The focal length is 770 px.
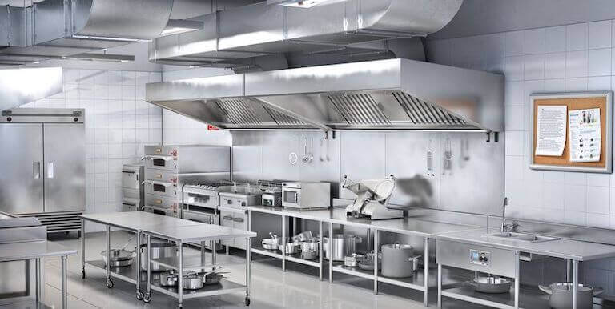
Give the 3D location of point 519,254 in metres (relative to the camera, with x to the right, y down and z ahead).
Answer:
(1.69, 0.80, 6.16)

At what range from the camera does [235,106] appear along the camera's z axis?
33.5 ft

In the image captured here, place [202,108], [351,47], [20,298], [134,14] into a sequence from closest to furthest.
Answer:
[134,14] → [20,298] → [351,47] → [202,108]

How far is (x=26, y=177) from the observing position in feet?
36.8

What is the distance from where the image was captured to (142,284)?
7.93 metres

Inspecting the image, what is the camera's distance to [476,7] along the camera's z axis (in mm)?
7102

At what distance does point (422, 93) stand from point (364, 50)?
159 cm

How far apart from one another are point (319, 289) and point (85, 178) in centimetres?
539

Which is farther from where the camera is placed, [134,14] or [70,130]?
[70,130]

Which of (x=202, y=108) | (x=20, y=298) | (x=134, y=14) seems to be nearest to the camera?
(x=134, y=14)

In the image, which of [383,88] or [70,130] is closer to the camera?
[383,88]

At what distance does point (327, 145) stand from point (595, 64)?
3.70 meters

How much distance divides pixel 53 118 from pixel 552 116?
7.39 metres

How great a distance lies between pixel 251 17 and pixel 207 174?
4.07 m

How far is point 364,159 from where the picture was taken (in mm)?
8906

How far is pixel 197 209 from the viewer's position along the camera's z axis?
1095 centimetres

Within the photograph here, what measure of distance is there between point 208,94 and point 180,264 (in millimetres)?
3260

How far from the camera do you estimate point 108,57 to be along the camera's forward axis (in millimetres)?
10047

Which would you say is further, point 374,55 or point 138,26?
point 374,55

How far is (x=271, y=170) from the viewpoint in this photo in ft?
34.4

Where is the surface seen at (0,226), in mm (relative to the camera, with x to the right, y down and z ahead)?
(-2597, 606, 6551)

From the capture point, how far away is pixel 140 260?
24.5 ft

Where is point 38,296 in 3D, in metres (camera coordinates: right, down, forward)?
(-2.20, 1.17, 6.35)
